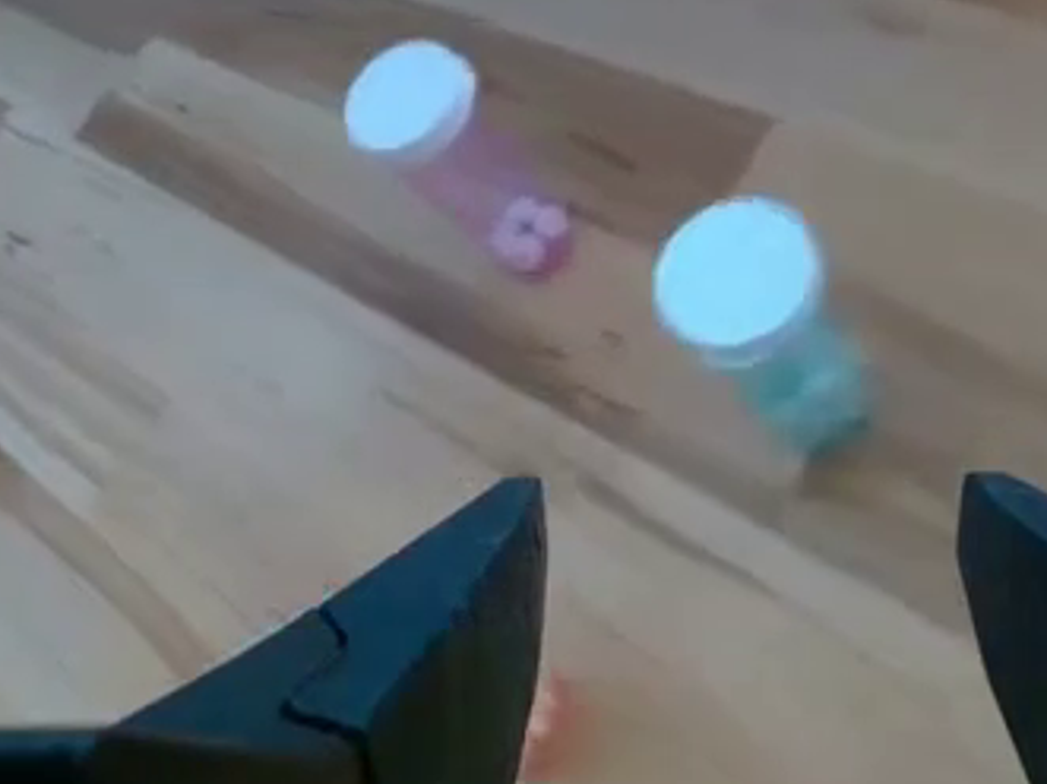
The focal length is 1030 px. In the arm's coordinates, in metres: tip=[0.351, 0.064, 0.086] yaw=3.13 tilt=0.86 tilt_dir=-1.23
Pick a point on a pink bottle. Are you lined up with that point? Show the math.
Pink bottle: pixel (447, 134)
Spot straight below the gripper: (926, 644)
Offset right in the image ≈ -0.074 m
Offset up in the image ≈ 0.094 m
Image right, in the arm's axes = (cos(yaw), sin(yaw)) = (cos(3.13), sin(3.13)) = (-1.000, 0.012)
Image up, in the arm's axes = (-sin(yaw), cos(yaw)) = (-0.012, -1.000)
Move = offset right · image right + offset up · image up = -0.074 · (-1.000, 0.012) + 0.094 · (-0.012, -1.000) = (0.073, -0.095) m
New position = tip + move = (0.351, 0.064) + (0.073, -0.095) = (0.424, -0.031) m
Distance to move = √(0.073² + (-0.095)²) = 0.120 m
Lined up (within 0.02 m)? 0.120 ≥ 0.02, so no
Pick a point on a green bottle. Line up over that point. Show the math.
Green bottle: pixel (754, 317)
Spot straight below the gripper: (926, 644)
Offset right in the image ≈ -0.011 m
Offset up in the image ≈ 0.043 m
Image right, in the arm's axes = (cos(yaw), sin(yaw)) = (cos(3.13), sin(3.13)) = (-1.000, 0.012)
Image up, in the arm's axes = (-sin(yaw), cos(yaw)) = (-0.012, -1.000)
Move = offset right · image right + offset up · image up = -0.011 · (-1.000, 0.012) + 0.043 · (-0.012, -1.000) = (0.010, -0.043) m
New position = tip + move = (0.351, 0.064) + (0.010, -0.043) = (0.361, 0.021) m
Distance to move = √(0.010² + (-0.043)²) = 0.044 m
Lined up before moving (within 0.02 m)? 0.044 ≥ 0.02, so no
